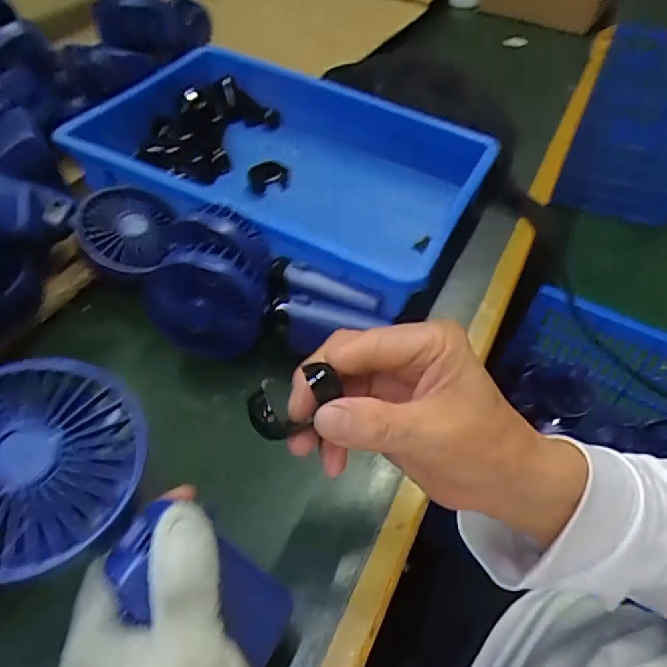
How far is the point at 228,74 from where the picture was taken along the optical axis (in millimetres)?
594

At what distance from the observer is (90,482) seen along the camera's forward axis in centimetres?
20.5

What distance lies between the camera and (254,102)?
0.61 metres

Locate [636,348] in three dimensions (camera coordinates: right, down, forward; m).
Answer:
(0.533, 0.026, 0.903)

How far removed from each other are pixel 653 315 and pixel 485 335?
4.678ft

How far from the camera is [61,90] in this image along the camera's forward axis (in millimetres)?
539

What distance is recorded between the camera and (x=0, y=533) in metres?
0.19

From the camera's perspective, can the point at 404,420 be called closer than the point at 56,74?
Yes

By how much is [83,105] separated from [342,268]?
0.37m

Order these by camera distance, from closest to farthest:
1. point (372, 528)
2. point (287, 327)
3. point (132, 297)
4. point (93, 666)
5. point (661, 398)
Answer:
point (93, 666), point (372, 528), point (287, 327), point (132, 297), point (661, 398)

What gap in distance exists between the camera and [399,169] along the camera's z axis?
1.883ft

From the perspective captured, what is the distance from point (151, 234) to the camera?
0.44 metres

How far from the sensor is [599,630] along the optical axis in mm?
371

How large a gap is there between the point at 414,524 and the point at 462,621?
232mm

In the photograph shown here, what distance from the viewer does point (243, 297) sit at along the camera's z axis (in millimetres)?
369

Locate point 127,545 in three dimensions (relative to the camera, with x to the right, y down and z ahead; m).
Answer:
(-0.084, 0.087, 0.211)

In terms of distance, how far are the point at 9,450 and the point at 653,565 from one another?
0.34m

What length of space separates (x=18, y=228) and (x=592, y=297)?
1.59 m

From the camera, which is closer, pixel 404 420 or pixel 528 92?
pixel 404 420

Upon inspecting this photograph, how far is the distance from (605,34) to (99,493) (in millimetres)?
1092

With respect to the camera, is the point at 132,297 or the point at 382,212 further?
the point at 382,212

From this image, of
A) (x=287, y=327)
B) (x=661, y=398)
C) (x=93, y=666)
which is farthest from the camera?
(x=661, y=398)

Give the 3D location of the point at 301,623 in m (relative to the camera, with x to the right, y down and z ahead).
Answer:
(-0.018, 0.166, 0.294)
